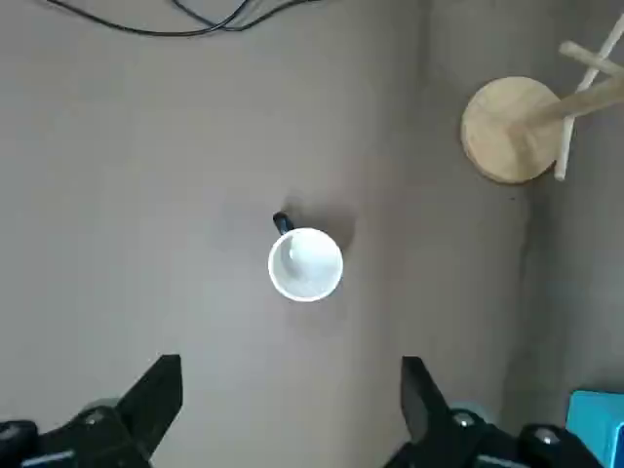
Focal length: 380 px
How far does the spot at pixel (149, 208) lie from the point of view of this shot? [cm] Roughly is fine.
57
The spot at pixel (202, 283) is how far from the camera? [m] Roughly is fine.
0.58
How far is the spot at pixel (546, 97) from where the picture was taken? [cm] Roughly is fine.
55
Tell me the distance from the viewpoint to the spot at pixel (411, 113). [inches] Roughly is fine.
22
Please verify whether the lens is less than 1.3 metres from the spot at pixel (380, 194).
yes
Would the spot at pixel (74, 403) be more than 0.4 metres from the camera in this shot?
yes
